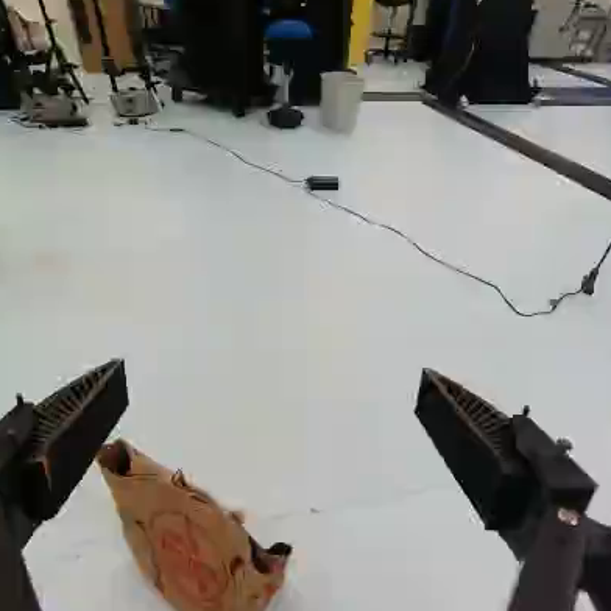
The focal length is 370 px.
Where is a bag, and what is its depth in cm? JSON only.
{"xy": [192, 547], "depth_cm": 65.5}
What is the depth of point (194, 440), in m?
1.031
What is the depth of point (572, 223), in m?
1.952
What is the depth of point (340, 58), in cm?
317.9
